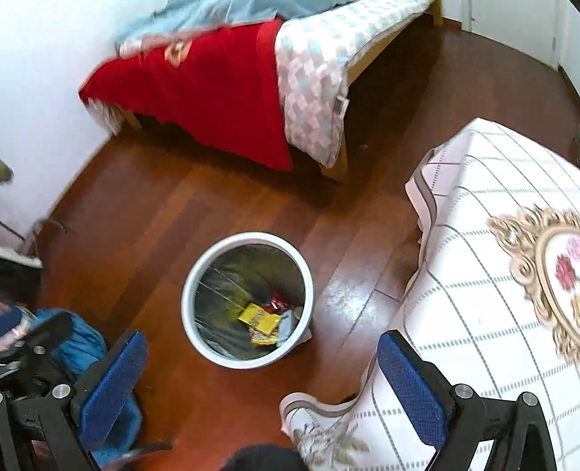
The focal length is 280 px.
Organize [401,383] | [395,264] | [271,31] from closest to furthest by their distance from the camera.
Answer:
[401,383], [271,31], [395,264]

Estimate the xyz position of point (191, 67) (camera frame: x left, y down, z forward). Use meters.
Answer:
(0.282, -0.514, 0.683)

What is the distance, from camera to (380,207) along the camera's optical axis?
0.798 metres

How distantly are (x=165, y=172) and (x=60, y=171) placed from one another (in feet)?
2.674

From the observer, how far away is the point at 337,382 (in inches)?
22.99

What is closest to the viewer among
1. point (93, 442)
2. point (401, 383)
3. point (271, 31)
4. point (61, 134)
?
point (93, 442)

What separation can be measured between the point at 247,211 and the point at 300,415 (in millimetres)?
682

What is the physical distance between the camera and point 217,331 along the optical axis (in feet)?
1.706

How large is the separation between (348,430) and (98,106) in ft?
5.853

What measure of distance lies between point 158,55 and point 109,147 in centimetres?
97.6

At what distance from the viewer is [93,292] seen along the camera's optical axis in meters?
0.882

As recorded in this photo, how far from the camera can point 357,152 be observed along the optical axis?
3.040ft

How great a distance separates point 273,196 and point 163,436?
2.720 ft

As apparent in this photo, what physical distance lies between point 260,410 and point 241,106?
80.6 centimetres

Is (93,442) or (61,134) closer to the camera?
(93,442)

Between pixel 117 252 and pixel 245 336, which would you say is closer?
pixel 245 336

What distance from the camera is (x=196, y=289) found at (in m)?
0.502

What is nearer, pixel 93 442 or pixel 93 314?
pixel 93 442

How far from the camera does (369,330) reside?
0.631m

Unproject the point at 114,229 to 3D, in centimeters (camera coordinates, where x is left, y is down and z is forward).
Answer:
(76.1, -3.8, 102.8)

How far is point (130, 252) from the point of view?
0.936m

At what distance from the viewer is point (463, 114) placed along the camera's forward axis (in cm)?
93.6

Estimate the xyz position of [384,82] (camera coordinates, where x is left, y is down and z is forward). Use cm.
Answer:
(-46.8, -73.3, 112.6)
